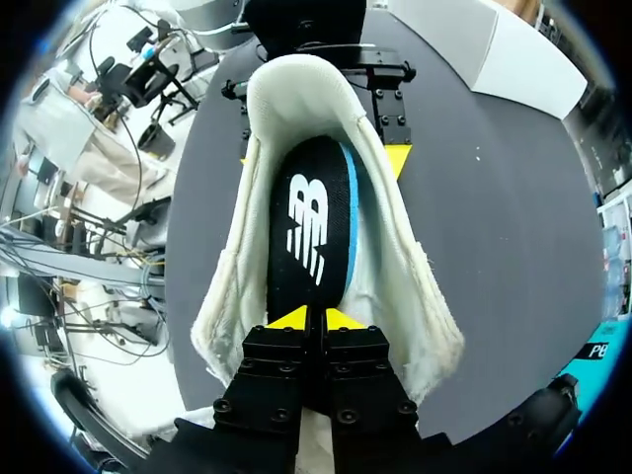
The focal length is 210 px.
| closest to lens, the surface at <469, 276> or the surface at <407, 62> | the surface at <407, 62> |
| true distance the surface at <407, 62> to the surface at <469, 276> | 0.176 metres |
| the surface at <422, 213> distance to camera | 0.157 metres |
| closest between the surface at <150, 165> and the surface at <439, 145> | the surface at <439, 145> |
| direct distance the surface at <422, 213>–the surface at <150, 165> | 2.029 metres |
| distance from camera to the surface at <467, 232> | 0.146 metres |
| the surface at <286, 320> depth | 0.097 metres |
